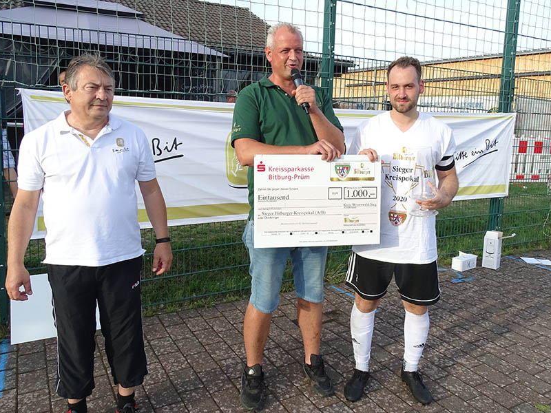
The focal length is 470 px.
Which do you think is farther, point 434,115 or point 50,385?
point 434,115

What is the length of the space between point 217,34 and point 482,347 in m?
3.47

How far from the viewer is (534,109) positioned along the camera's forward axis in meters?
6.67

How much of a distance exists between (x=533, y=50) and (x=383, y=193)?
17.2ft

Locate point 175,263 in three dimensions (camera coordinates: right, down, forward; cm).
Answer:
(-105, 60, 491)

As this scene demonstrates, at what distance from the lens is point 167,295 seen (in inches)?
179

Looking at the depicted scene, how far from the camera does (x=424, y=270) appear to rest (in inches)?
114

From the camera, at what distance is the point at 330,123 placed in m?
2.72

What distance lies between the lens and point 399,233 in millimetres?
2888

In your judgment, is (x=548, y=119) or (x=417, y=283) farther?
(x=548, y=119)

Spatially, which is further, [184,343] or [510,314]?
[510,314]

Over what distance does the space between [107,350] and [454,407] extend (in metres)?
2.15

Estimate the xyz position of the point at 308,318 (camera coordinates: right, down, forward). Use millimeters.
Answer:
(212, 727, 3068)

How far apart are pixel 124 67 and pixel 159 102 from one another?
15.9 inches

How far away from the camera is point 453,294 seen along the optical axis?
4.98m

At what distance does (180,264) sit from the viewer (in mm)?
4930

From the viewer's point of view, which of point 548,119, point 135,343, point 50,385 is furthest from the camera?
point 548,119

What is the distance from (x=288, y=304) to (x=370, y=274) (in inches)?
69.0

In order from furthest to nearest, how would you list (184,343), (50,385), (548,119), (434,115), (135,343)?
(548,119) → (434,115) → (184,343) → (50,385) → (135,343)

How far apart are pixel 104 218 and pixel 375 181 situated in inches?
59.7

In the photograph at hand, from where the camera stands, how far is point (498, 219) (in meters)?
6.50

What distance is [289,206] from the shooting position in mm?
2687

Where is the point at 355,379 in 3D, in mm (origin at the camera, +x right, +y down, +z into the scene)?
(524, 1132, 3091)
